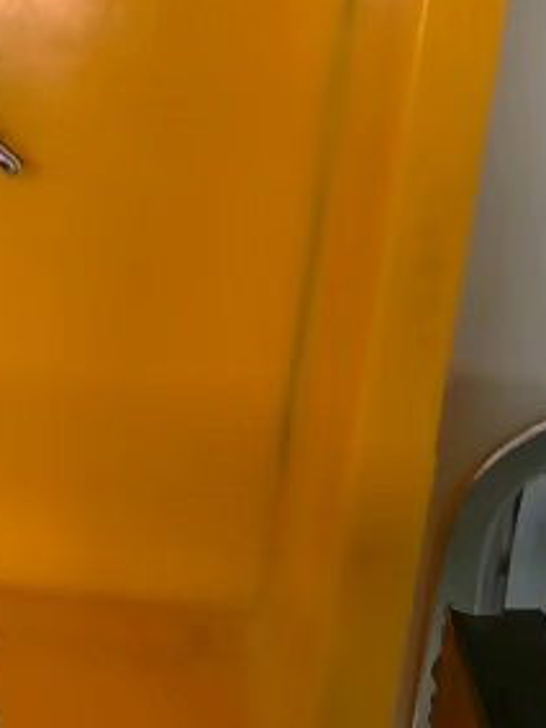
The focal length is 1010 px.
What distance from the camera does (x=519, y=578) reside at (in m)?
0.278

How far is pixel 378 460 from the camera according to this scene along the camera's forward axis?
19.6cm

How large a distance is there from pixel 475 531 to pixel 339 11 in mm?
125

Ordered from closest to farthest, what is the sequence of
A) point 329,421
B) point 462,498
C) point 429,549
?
point 329,421 < point 462,498 < point 429,549

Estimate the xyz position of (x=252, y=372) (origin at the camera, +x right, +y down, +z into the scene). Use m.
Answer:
(-0.005, 0.002, 0.259)

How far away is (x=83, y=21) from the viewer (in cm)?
23.1

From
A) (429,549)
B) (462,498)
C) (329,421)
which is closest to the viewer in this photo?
(329,421)

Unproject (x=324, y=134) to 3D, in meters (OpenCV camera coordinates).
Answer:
(0.013, -0.056, 0.242)

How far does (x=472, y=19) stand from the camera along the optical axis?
0.566 feet

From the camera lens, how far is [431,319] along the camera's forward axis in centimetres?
18.8

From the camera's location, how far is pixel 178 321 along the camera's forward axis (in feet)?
0.833

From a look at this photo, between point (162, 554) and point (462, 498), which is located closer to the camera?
point (462, 498)

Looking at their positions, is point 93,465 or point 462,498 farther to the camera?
point 93,465

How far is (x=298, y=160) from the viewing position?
243mm

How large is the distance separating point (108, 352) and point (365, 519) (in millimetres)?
87

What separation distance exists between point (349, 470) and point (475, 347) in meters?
0.078

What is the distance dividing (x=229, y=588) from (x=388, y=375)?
106mm

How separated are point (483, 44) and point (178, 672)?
163 mm

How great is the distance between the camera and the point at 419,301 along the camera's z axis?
187 mm

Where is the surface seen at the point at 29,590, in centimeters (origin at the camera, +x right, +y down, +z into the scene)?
(-6.3, 5.8, 27.3)

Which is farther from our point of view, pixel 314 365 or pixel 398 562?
pixel 314 365

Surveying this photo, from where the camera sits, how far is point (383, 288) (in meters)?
0.186

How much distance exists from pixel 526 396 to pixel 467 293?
0.101 feet
